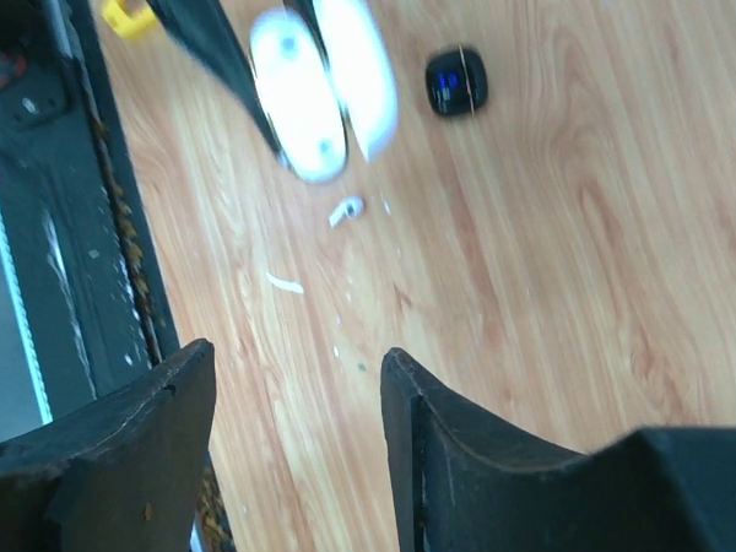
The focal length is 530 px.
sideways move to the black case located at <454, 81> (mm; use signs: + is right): 108
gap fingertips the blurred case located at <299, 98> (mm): 80
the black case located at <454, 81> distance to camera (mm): 396
